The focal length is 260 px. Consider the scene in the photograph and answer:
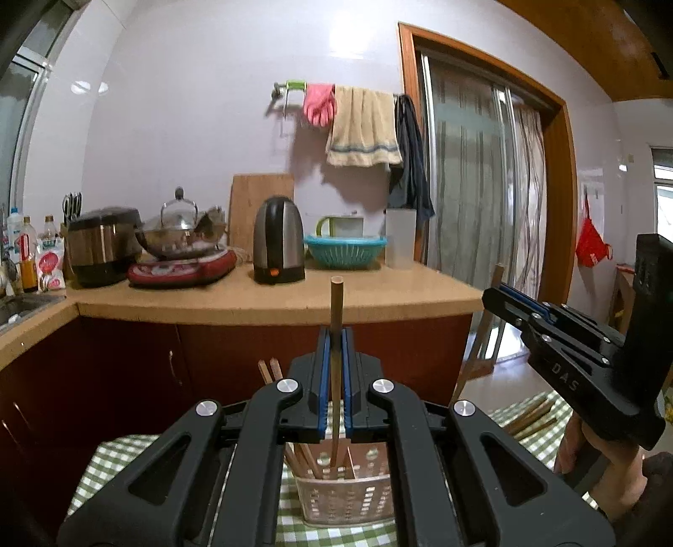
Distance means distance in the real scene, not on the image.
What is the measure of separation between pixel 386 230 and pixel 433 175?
0.51 m

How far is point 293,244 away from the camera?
2.259ft

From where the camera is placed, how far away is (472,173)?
1.39 metres

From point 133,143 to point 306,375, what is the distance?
137.1 centimetres

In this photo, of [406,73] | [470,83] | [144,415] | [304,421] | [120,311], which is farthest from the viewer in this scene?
[470,83]

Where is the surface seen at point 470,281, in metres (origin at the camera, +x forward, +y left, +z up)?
(1.528, -0.877, -0.064)

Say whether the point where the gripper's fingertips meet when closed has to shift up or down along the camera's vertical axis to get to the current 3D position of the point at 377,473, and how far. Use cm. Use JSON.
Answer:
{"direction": "down", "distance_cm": 23.2}

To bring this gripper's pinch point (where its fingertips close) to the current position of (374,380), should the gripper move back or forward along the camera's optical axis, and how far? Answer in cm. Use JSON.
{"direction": "back", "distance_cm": 4.9}

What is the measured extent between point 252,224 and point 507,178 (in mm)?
1508

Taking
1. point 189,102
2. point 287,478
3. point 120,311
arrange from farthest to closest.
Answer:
1. point 189,102
2. point 120,311
3. point 287,478

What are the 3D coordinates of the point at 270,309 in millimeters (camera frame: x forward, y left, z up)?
(509, 132, -78)

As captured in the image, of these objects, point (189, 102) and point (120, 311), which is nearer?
point (120, 311)

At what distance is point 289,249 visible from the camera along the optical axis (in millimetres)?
676

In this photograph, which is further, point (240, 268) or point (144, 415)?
point (240, 268)

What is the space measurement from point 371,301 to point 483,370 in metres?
1.46

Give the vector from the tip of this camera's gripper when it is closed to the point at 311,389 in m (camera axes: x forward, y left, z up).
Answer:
(-0.054, 0.008, -0.003)

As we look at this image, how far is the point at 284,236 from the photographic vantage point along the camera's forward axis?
659 millimetres

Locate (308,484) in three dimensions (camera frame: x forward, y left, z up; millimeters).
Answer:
(181, 25, -200)

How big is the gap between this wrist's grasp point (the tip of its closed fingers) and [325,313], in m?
0.40

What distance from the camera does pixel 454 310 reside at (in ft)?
1.88

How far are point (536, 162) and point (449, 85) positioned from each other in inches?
36.37

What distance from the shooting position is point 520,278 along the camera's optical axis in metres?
1.62

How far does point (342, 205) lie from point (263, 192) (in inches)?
12.93

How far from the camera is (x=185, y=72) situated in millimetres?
803

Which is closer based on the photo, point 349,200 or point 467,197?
point 349,200

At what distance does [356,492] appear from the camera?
187mm

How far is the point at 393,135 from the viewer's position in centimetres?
93.4
